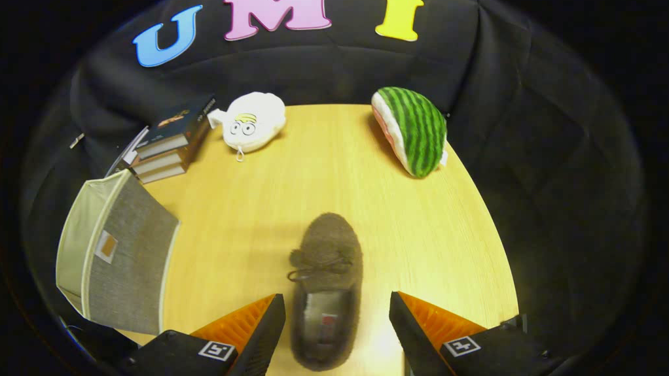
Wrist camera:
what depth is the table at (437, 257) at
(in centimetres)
It's roughly 29.3 centimetres from the lens.

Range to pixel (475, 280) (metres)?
It's about 0.259 metres away.

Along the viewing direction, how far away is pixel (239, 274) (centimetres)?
Around 27.9 centimetres.

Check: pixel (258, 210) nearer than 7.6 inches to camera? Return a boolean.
False

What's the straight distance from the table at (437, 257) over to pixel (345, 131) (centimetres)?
roughly 41.6 centimetres

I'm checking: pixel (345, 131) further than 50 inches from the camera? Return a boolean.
False

